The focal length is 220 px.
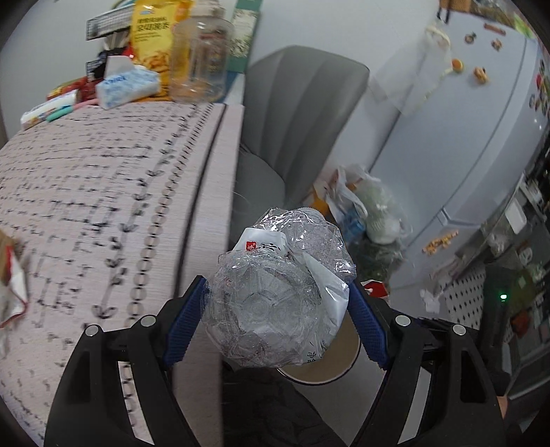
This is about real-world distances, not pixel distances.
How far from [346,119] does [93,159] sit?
51.2 centimetres

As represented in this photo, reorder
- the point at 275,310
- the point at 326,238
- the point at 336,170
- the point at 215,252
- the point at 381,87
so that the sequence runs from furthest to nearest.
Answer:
the point at 336,170
the point at 381,87
the point at 215,252
the point at 326,238
the point at 275,310

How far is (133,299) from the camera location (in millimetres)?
122

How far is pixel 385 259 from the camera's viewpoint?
2.533ft

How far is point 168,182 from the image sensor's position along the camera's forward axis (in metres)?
0.203

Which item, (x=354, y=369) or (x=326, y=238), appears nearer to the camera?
(x=326, y=238)

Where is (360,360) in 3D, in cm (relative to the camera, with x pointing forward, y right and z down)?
(80.0, 40.0, 63.8)

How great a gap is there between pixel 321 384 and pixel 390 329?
1.386 feet

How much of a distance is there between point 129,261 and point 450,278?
5.661 ft

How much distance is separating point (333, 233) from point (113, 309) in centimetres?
16.0

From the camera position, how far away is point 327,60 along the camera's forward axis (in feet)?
1.715

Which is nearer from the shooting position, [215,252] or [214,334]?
[214,334]

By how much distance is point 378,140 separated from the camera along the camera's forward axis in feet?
3.141

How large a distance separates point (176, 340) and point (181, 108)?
390 mm

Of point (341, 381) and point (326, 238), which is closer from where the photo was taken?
point (326, 238)

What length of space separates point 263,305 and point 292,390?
27.8 cm

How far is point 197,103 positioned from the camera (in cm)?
35.5

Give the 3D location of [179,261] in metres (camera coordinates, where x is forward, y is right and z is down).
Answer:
(0.153, -0.073, 0.029)

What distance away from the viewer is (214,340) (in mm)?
102

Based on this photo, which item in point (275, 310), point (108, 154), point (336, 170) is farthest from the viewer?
point (336, 170)

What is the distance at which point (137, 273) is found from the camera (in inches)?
5.33

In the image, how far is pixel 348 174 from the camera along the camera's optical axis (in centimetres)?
98.2

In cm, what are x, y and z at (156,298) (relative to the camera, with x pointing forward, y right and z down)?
(12.9, -8.3, 5.3)
